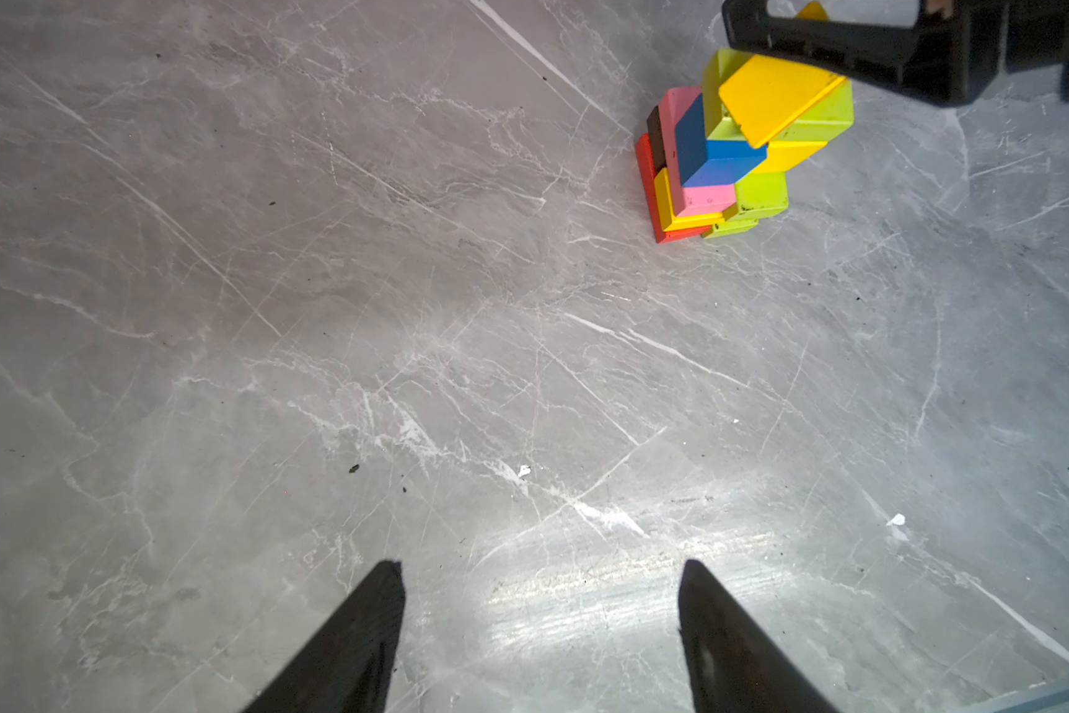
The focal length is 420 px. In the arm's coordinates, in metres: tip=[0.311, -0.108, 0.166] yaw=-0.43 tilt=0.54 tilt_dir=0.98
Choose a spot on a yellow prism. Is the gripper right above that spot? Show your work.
Yellow prism: pixel (774, 98)
Where the gripper would land: (509, 459)
Error right in the picture ≈ 0.098 m
Error up in the picture ≈ 0.146 m
Picture right, in the arm's axes = (cos(yaw), sin(yaw)) = (cos(-0.43), sin(-0.43)) = (0.909, -0.417)
Picture up, in the arm's axes = (-sin(yaw), cos(yaw)) = (0.417, 0.909)
Move = error right × picture right + error up × picture up = 0.098 × (0.909, -0.417) + 0.146 × (0.417, 0.909) = (0.150, 0.092) m
New position = tip + move = (0.311, -0.108) + (0.150, 0.092) = (0.461, -0.016) m
Length of the move = √(0.150² + 0.092²) = 0.176 m
Lined up (within 0.02 m)? 0.176 ≥ 0.02, so no
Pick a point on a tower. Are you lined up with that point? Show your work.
Tower: pixel (727, 168)
Where the gripper would land: (509, 459)
Error right in the picture ≈ 0.100 m
Error up in the picture ≈ 0.138 m
Picture right, in the arm's axes = (cos(yaw), sin(yaw)) = (cos(-0.43), sin(-0.43)) = (0.909, -0.417)
Picture up, in the arm's axes = (-sin(yaw), cos(yaw)) = (0.417, 0.909)
Move = error right × picture right + error up × picture up = 0.100 × (0.909, -0.417) + 0.138 × (0.417, 0.909) = (0.148, 0.084) m
New position = tip + move = (0.311, -0.108) + (0.148, 0.084) = (0.459, -0.024) m
Length of the move = √(0.148² + 0.084²) = 0.170 m
Lined up (within 0.02 m)? 0.170 ≥ 0.02, so no
